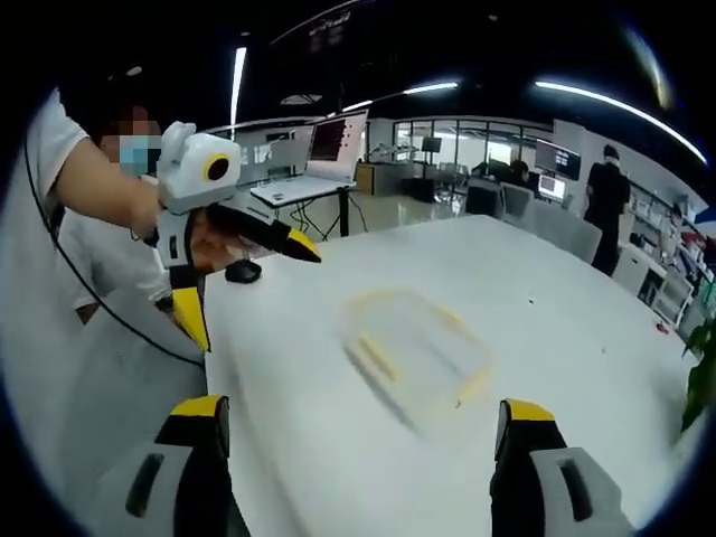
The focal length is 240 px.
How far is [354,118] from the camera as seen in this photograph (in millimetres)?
597

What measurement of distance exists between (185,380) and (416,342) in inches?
13.34

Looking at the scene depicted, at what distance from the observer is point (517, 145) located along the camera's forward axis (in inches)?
145.62

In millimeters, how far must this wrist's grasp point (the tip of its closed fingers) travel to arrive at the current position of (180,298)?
148

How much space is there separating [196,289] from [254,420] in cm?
17.1

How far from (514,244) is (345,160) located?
637 mm

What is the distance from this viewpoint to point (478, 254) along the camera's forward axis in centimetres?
60.1

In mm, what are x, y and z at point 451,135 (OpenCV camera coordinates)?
(2298, -3772, 4696)

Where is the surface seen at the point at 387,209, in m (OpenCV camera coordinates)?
(0.475, -1.298, 3.821)

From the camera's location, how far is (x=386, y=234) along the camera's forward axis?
71.1cm

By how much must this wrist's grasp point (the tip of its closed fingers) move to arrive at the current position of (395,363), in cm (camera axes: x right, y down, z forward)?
(3.7, 4.7, 17.4)

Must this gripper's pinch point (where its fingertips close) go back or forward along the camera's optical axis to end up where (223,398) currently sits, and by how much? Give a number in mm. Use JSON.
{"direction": "back", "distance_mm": 35}

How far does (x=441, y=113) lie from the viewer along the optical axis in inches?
176.76

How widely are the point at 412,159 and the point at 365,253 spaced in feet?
17.329

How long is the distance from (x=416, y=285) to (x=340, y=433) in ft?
1.053

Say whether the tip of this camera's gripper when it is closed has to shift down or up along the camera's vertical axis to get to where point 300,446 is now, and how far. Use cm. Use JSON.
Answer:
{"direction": "down", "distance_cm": 11.3}

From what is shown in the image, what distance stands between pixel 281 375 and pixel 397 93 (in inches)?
223.81

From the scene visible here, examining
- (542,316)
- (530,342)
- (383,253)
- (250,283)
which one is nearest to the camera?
(530,342)

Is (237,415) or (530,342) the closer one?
(237,415)

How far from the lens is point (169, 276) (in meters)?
0.136

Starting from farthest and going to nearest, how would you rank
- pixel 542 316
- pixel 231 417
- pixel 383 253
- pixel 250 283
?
1. pixel 383 253
2. pixel 250 283
3. pixel 542 316
4. pixel 231 417

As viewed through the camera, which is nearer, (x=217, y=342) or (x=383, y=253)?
(x=217, y=342)

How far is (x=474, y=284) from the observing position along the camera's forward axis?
464 mm

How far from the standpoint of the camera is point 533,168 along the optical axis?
3559 millimetres

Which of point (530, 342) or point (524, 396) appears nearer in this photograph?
point (524, 396)

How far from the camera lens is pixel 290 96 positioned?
385.9 centimetres

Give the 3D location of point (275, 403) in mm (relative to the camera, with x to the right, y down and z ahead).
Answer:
(-100, 139, 244)
